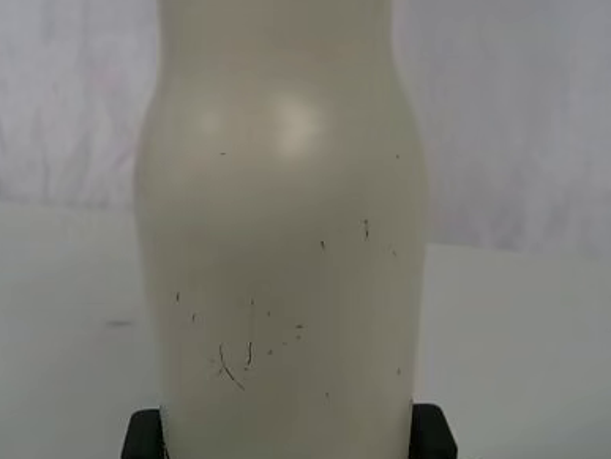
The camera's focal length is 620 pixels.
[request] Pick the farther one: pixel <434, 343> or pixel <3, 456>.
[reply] pixel <434, 343>
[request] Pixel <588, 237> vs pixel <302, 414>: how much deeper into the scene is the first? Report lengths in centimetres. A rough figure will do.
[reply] 36
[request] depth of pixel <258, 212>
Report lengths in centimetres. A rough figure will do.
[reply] 12
